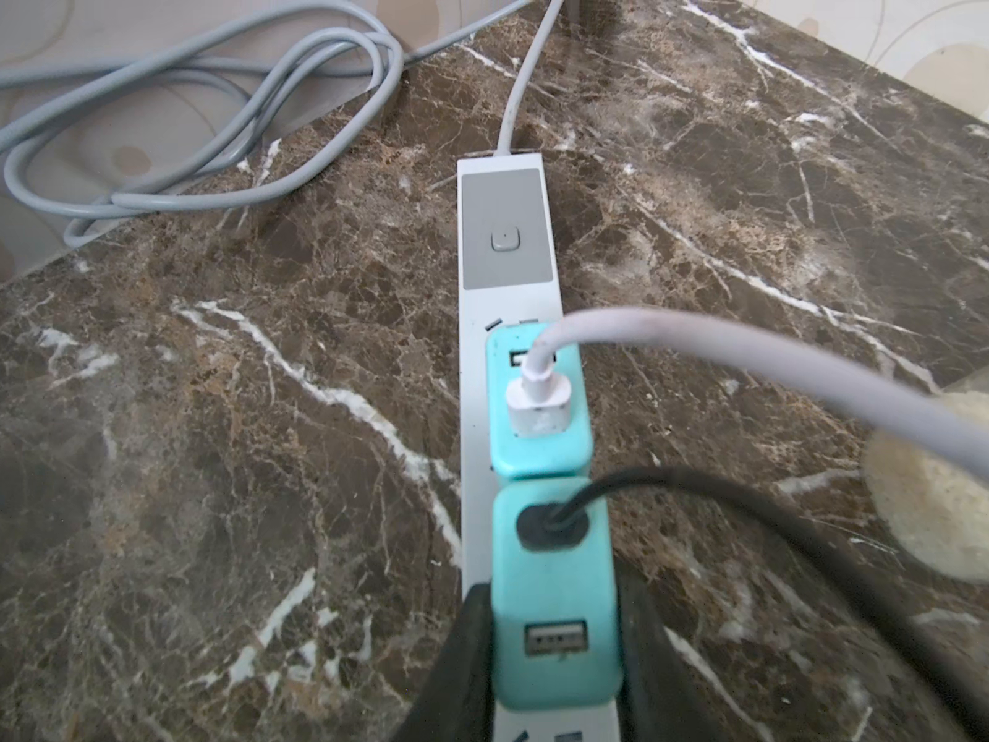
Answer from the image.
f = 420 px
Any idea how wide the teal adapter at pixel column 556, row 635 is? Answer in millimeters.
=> About 25 millimetres across.
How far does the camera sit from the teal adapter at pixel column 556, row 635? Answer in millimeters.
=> I'd estimate 81 millimetres.
